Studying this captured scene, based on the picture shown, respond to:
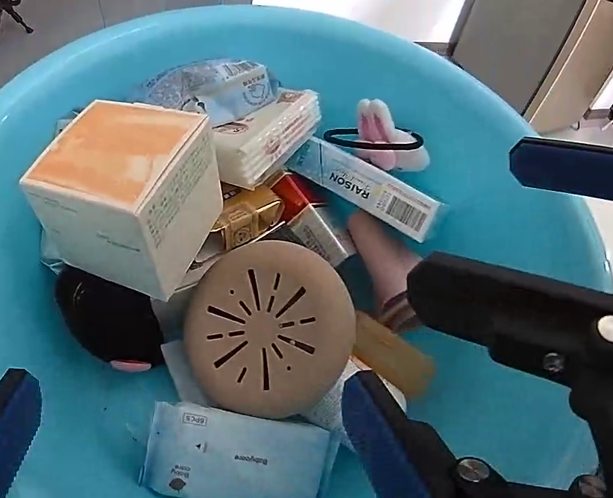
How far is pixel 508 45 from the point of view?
5.120 ft

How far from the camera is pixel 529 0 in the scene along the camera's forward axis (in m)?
1.377

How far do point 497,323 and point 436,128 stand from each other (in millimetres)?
197

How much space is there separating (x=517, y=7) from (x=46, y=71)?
1.780 meters

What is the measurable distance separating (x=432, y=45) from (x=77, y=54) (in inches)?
76.81

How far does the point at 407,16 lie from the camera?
1.658 meters

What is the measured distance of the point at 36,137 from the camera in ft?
0.599

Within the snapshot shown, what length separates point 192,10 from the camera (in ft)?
0.777

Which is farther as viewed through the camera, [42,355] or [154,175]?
[42,355]

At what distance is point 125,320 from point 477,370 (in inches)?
7.06

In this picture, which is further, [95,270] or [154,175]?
[95,270]

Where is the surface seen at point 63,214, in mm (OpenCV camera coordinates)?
(-90, -13, 154)

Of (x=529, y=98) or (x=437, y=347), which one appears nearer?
(x=437, y=347)

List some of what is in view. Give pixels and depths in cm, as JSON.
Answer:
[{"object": "blue wipes packet", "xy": [238, 457], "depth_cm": 17.9}]

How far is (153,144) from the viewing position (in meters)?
0.162

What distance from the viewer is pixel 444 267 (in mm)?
98

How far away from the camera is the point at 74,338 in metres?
0.197

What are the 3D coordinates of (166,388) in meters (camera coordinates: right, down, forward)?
(-0.070, 0.073, 0.222)
